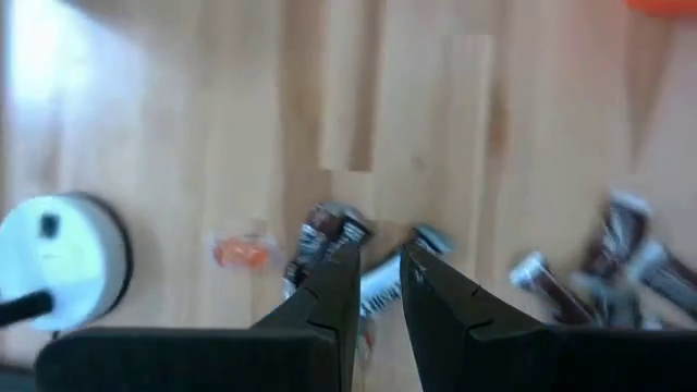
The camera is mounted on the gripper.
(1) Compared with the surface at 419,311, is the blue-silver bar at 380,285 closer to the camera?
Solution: no
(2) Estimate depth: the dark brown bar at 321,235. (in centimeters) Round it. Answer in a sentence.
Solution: The camera is separated from the dark brown bar at 321,235 by 28 cm.
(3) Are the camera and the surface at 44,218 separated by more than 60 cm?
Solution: no
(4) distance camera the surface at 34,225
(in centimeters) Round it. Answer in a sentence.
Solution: From the viewpoint of this photo, the surface at 34,225 is 32 cm away.
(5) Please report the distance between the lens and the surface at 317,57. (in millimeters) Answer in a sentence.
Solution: The surface at 317,57 lies at roughly 296 mm from the camera.
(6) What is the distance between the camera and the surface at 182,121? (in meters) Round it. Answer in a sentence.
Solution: The distance between the lens and the surface at 182,121 is 0.32 m.
